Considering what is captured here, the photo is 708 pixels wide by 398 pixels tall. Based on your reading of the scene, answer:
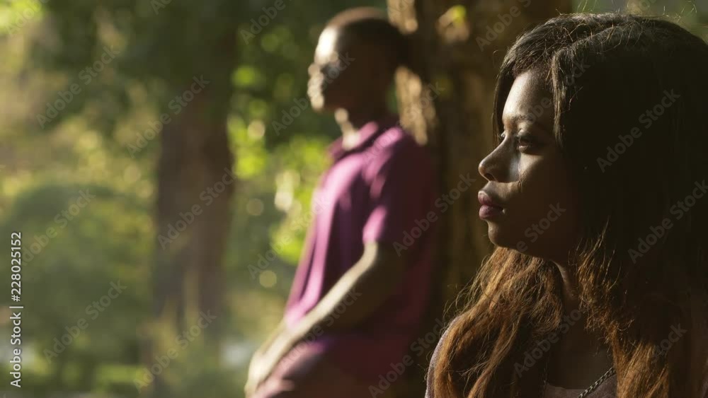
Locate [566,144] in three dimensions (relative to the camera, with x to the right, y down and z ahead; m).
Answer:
(0.37, -0.10, 3.43)

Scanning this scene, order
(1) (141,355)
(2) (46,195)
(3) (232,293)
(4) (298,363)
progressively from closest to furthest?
(4) (298,363) < (1) (141,355) < (2) (46,195) < (3) (232,293)

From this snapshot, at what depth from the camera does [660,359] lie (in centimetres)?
328

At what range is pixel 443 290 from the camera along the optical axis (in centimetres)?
808

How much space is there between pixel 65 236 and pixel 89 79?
8.06 m

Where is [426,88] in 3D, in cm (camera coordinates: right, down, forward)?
(31, -48, 842)

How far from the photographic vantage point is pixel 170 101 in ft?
64.8

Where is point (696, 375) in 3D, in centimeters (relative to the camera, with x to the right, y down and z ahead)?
(56, 29, 323)

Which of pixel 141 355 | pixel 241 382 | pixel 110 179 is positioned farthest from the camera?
pixel 110 179

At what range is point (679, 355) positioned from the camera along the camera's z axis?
128 inches

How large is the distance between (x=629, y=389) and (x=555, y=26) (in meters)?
0.76

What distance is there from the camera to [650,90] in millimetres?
3335

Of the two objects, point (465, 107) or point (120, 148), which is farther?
point (120, 148)

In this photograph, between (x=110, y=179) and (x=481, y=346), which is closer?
(x=481, y=346)

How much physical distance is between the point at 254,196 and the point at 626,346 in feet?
134

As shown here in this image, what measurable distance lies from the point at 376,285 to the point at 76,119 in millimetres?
17072

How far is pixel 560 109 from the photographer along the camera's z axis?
3.39 meters

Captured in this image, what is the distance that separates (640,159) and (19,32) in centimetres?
2187

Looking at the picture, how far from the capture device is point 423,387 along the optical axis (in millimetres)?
7872

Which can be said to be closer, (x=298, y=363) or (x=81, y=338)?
(x=298, y=363)

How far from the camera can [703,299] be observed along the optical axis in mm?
3332

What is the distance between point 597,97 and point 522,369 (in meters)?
0.59

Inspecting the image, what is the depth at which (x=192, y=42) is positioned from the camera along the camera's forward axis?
60.8 feet
